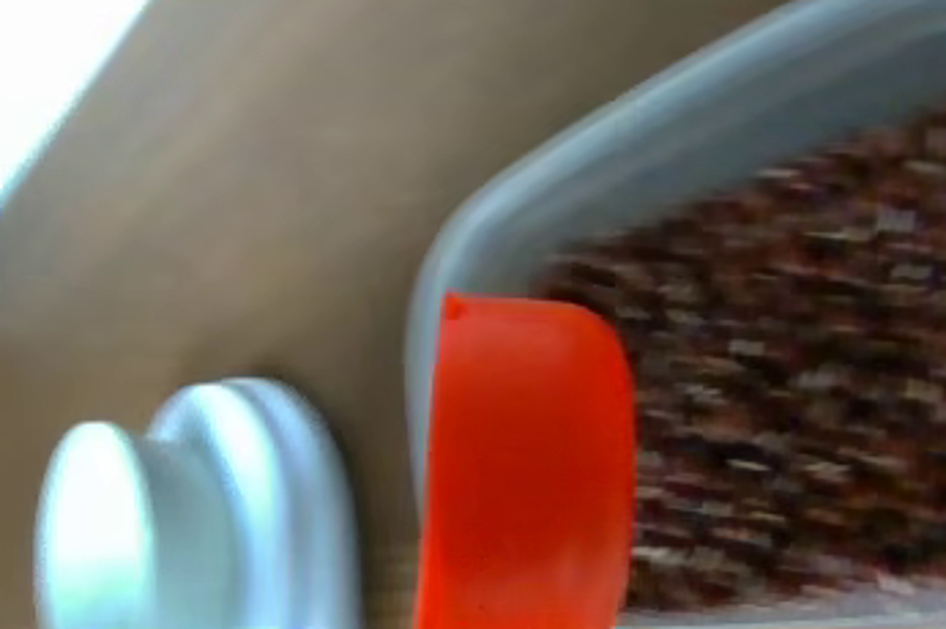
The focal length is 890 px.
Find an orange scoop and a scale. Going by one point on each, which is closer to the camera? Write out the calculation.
Orange scoop: at (529, 529), depth ≈ 9.7 cm
Scale: at (195, 545), depth ≈ 34.4 cm
Depths: 9.7 < 34.4
Closer: orange scoop
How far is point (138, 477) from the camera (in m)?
0.338
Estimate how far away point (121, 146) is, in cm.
60.2
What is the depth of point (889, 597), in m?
0.165
